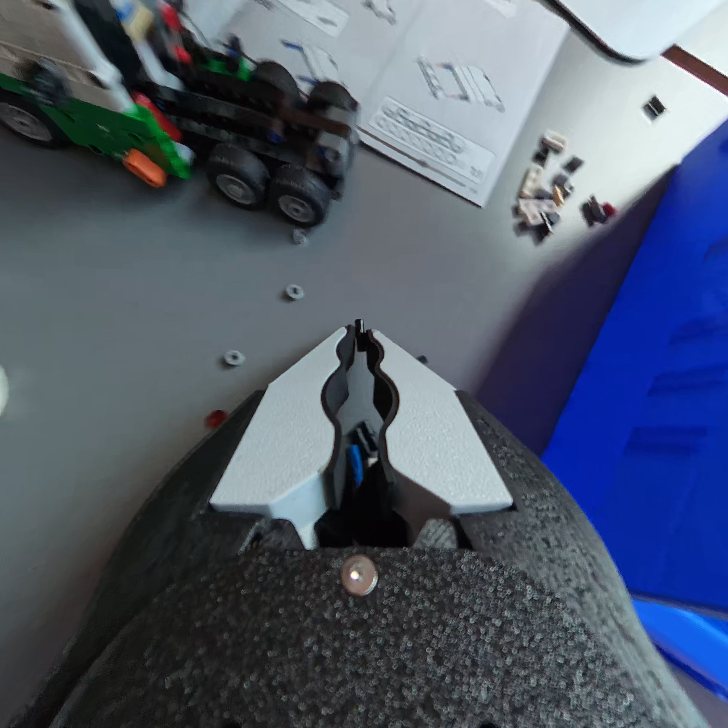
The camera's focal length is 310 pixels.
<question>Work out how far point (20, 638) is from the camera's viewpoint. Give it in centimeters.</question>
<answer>12.5 centimeters.</answer>
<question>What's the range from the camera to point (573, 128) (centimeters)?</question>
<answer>20.9 centimeters.</answer>
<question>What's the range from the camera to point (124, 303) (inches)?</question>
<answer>6.1 inches.</answer>
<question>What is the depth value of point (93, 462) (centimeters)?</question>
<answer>14.1 centimeters.</answer>
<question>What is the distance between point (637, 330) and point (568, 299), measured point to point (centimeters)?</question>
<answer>4.1 centimeters.</answer>
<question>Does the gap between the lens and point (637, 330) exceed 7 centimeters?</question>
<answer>Yes.</answer>
